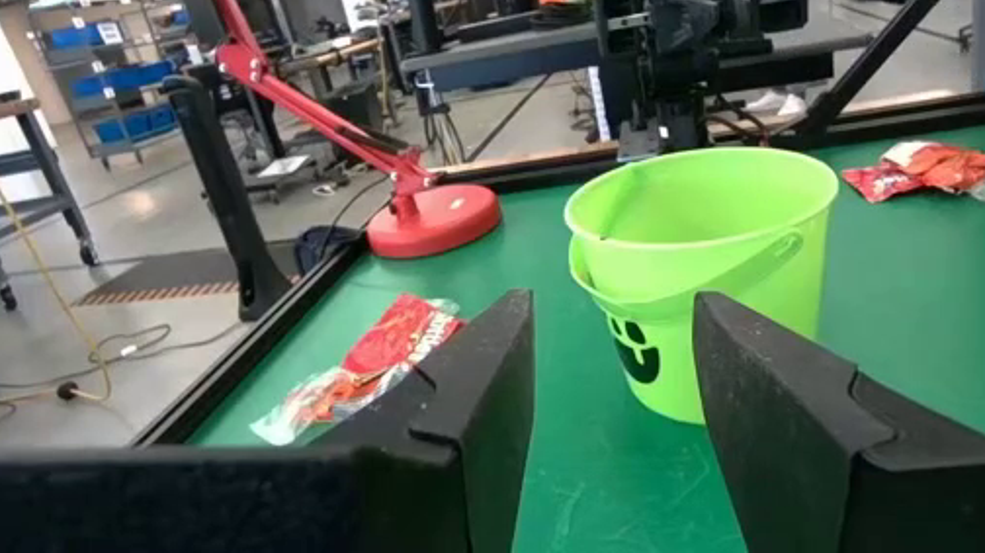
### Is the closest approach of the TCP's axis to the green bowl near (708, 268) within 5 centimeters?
no

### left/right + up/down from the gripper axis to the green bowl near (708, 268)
5.7 centimeters right, 6.8 centimeters down

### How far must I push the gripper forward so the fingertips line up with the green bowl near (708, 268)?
about 16.4 centimeters

